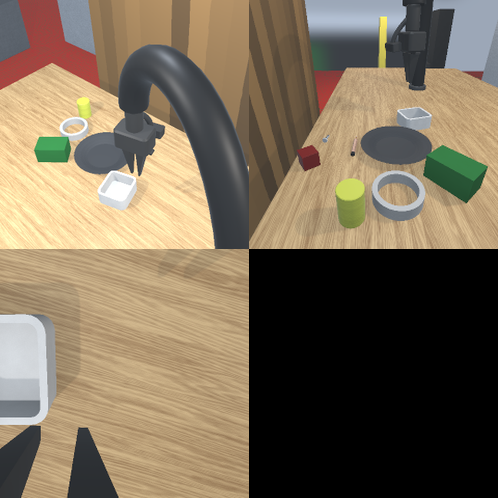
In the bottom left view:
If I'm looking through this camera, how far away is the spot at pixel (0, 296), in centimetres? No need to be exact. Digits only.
19

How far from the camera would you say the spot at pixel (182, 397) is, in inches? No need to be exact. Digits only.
10

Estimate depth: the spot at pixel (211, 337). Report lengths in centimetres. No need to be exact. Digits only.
23

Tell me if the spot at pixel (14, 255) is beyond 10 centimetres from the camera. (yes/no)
yes

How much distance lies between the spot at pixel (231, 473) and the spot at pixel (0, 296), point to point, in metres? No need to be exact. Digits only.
0.29

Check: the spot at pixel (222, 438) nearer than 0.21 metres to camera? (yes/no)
no

